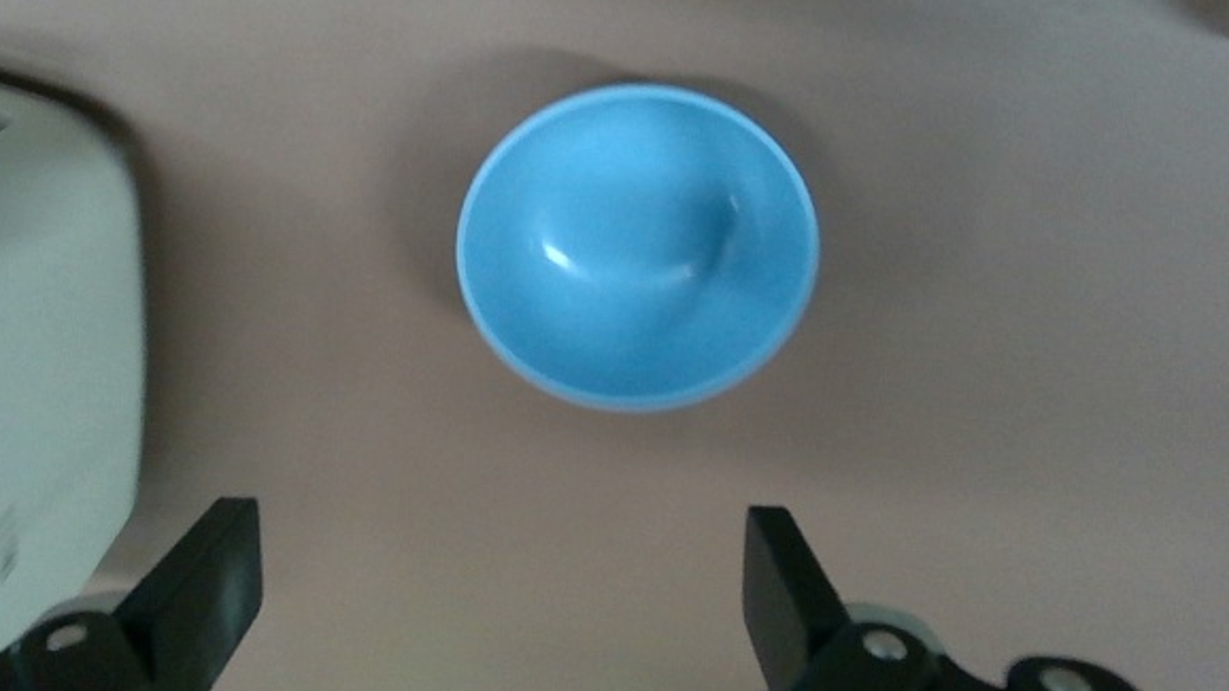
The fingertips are 21.1 centimeters off the table.
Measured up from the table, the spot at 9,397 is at 11.4 centimeters.
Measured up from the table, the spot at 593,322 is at 1.7 centimeters.
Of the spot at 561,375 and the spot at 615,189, the spot at 615,189 is lower.
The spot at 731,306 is 2.6 centimeters above the table.
